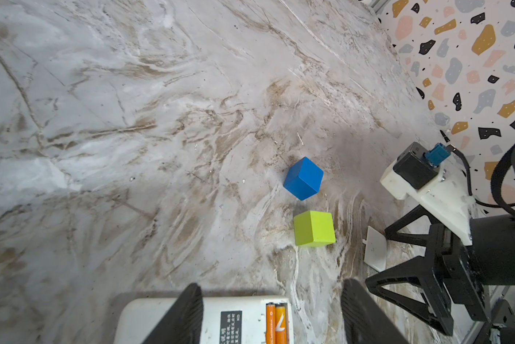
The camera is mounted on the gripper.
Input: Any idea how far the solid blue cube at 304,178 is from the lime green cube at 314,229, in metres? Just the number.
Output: 0.052
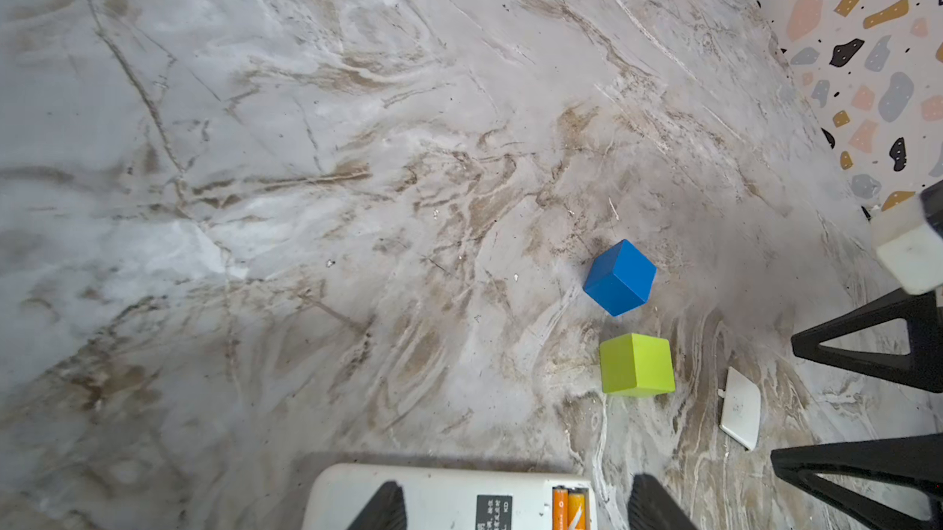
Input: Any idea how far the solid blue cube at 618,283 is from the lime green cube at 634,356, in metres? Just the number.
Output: 0.043
